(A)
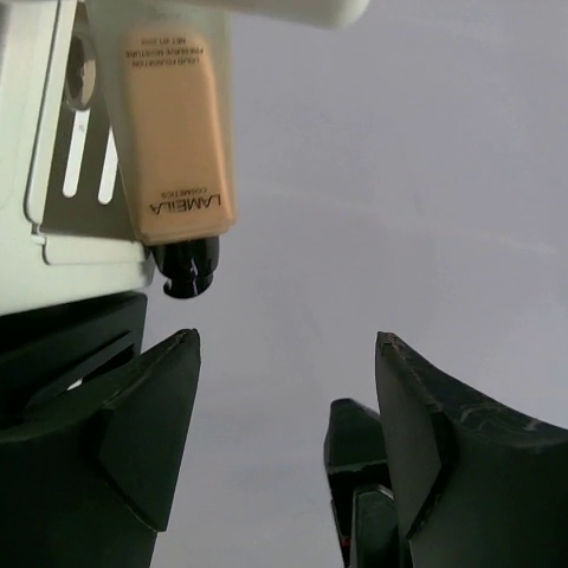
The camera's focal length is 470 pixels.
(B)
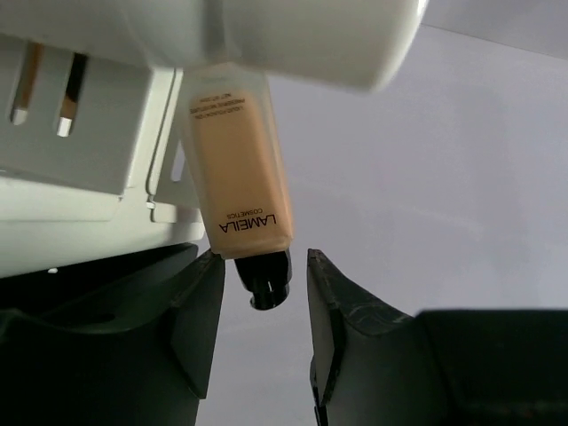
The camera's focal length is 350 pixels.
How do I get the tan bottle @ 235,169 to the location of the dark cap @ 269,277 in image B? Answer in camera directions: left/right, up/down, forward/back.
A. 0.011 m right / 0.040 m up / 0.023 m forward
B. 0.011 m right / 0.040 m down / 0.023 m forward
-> B
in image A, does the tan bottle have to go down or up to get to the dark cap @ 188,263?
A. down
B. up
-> A
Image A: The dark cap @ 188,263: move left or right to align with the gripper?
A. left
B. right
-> B
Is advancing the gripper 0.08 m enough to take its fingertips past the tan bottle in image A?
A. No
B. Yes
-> B
